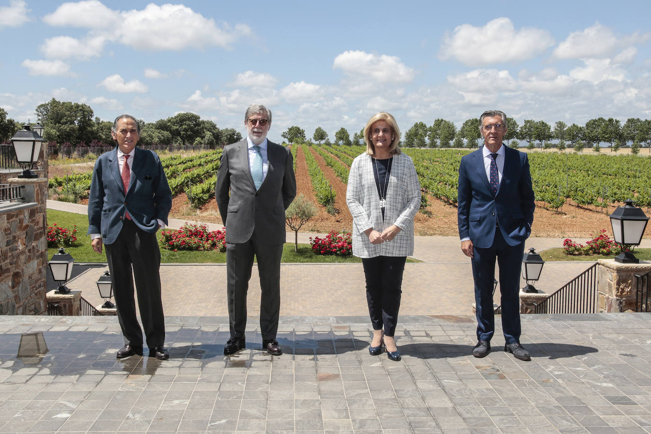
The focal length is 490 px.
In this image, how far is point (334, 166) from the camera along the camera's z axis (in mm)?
38750

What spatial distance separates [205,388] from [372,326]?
1.70 meters

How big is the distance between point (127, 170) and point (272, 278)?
129cm

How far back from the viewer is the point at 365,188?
3.59 meters

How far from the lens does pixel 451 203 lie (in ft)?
78.4

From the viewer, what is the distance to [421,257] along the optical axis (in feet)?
45.8

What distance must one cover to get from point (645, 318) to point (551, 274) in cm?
787

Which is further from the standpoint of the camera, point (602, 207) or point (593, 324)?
point (602, 207)

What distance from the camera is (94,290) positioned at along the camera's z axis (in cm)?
1073

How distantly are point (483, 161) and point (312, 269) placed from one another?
29.8ft

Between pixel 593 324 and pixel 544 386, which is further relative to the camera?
pixel 593 324

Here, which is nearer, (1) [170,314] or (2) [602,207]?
(1) [170,314]

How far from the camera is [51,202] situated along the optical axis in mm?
22500

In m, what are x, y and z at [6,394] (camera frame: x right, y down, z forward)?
(-1.92, 1.07, 2.96)

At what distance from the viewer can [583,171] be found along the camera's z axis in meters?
38.5

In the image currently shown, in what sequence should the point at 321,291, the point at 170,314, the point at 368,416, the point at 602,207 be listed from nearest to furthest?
the point at 368,416, the point at 170,314, the point at 321,291, the point at 602,207

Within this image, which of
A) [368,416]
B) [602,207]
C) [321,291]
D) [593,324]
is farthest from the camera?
[602,207]

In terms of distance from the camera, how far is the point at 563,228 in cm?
1927

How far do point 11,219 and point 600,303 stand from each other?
8.69 meters

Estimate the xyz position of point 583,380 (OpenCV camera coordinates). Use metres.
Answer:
(1.69, 1.07, 3.21)

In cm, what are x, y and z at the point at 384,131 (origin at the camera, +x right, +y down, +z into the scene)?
(41, -59, 344)

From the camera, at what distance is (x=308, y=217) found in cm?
1475

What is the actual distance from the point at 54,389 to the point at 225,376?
3.38ft
